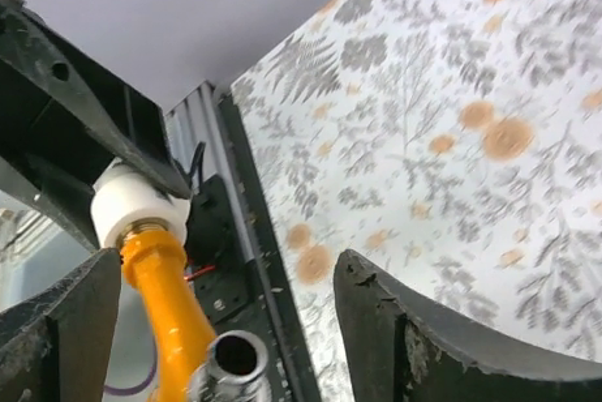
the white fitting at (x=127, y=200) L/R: left
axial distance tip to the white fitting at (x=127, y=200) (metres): 0.06
